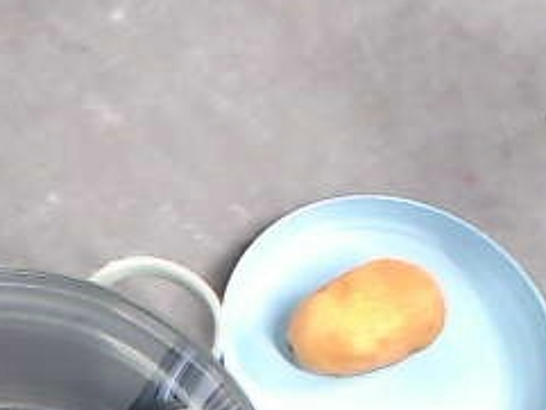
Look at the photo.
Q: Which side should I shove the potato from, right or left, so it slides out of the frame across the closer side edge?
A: Left
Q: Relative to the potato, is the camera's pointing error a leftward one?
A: Yes
